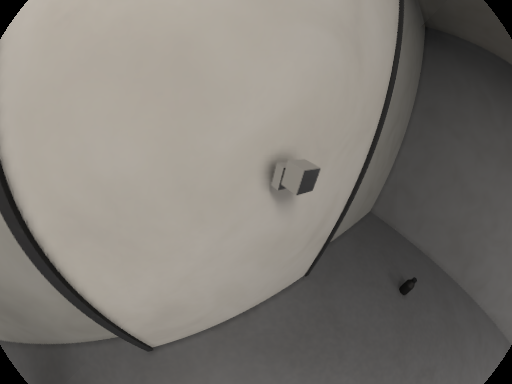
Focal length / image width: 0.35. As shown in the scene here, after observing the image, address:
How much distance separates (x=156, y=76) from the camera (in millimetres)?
195

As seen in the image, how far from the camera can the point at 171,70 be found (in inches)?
7.97

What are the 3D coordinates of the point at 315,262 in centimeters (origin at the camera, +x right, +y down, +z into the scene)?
(44.8, 53.1, 123.2)

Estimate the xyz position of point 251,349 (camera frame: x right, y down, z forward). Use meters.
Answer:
(-0.027, 0.948, 0.789)

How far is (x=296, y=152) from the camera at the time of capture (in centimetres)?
46.3

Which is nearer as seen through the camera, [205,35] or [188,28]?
[188,28]

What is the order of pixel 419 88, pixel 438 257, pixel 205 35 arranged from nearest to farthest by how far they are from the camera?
pixel 205 35 → pixel 419 88 → pixel 438 257

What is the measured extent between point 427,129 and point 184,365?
10.937 ft

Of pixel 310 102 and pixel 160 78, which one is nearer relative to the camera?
pixel 160 78

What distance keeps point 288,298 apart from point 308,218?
0.79 meters

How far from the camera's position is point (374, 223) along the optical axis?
2.19 metres

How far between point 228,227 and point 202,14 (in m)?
0.47

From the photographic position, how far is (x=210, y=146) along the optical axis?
0.32m

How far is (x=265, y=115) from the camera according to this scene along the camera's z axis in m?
0.35

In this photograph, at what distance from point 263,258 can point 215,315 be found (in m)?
0.47

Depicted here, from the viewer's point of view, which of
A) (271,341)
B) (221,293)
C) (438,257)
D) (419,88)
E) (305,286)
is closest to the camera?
(221,293)

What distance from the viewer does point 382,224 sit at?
219.8cm

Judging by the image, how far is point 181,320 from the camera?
62.0cm

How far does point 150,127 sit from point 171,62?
105 millimetres

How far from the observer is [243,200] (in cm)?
44.2

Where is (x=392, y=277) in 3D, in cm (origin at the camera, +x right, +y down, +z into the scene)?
(144.3, 90.4, 136.2)

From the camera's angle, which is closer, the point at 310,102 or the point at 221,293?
the point at 310,102

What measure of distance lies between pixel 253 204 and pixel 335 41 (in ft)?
1.65
